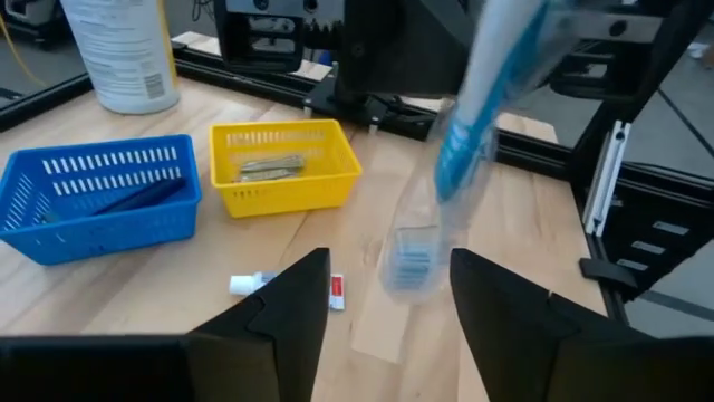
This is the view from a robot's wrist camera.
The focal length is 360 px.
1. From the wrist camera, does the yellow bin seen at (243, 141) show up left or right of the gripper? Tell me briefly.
Should be left.
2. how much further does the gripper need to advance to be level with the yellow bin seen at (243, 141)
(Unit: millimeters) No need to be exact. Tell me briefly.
333 mm or so.
